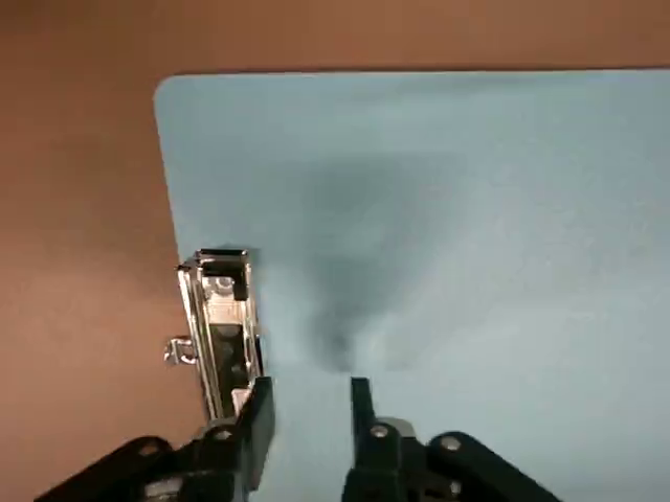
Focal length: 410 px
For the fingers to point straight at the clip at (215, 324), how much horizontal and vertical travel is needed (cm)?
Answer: 3.9 centimetres left, 2.6 centimetres up.
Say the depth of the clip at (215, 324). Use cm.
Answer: About 15.9 centimetres.
